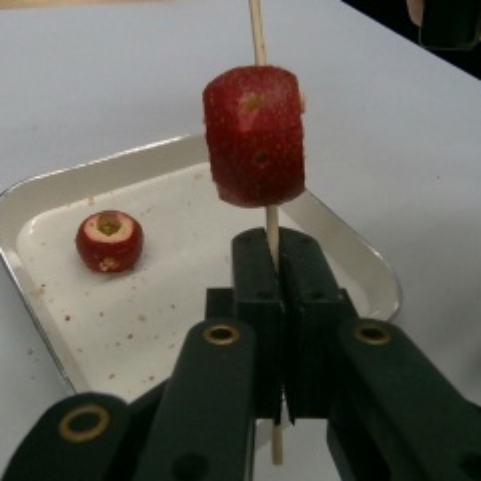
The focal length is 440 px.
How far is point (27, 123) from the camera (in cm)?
26.6
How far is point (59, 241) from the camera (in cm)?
20.5
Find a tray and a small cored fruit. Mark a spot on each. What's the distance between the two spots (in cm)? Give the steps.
Tray: at (115, 319), depth ≈ 18.1 cm
Small cored fruit: at (109, 235), depth ≈ 19.3 cm
Gap in the image plane ≈ 3.6 cm
Depth gap = 19.3 − 18.1 = 1.2 cm
Total distance = √(gap in the image plane² + depth gap²) = √(3.6² + 1.2²) = 3.8 cm
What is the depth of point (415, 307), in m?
0.219
